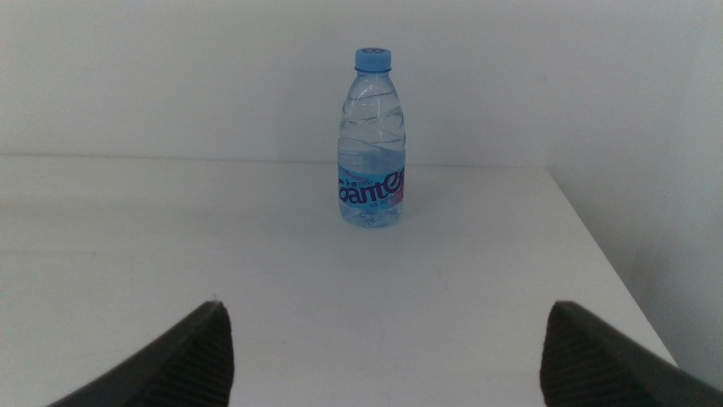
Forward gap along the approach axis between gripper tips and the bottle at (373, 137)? about 36.6 centimetres
